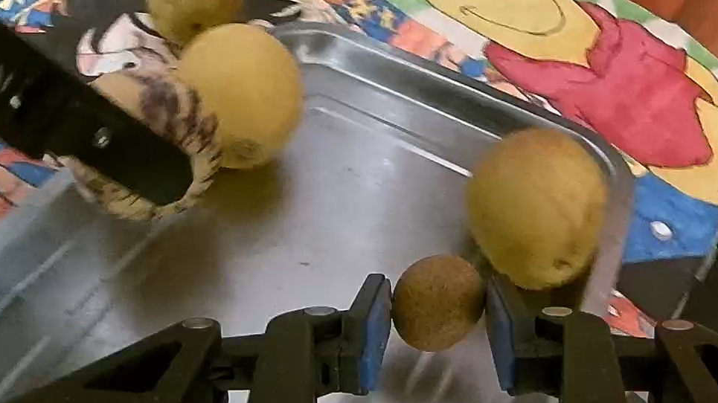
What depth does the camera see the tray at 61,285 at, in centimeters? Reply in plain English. In camera coordinates, the tray at 61,285 has a depth of 15.6 cm.
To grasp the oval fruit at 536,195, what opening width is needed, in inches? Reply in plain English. A gripper closing on the oval fruit at 536,195 needs an opening of about 2.0 in.
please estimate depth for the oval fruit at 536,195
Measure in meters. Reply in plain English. The depth of the oval fruit at 536,195 is 0.179 m.
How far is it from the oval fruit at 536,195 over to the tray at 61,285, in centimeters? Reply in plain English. Going straight from the oval fruit at 536,195 to the tray at 61,285 covers 16.7 cm.
